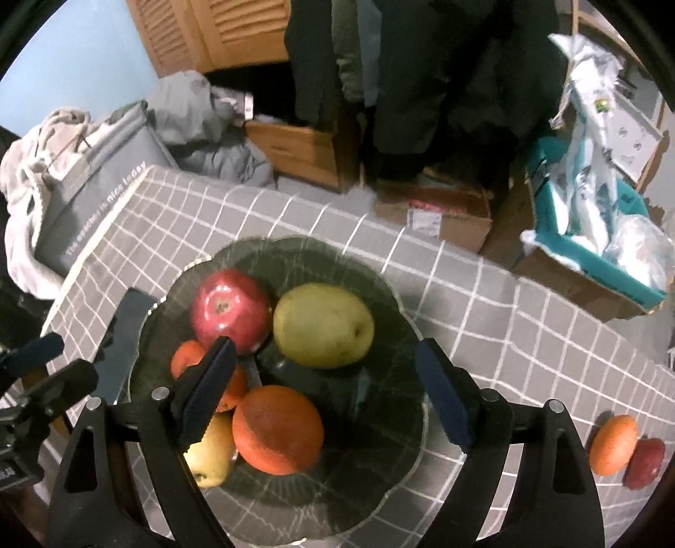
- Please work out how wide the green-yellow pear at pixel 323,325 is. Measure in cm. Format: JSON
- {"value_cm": 7.3}
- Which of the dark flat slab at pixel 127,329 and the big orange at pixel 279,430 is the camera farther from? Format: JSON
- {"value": "dark flat slab"}
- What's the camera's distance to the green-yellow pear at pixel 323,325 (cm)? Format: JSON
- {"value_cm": 16.8}
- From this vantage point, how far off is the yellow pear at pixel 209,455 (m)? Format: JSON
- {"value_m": 0.133}
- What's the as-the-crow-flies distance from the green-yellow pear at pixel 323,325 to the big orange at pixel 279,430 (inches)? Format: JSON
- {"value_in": 2.9}
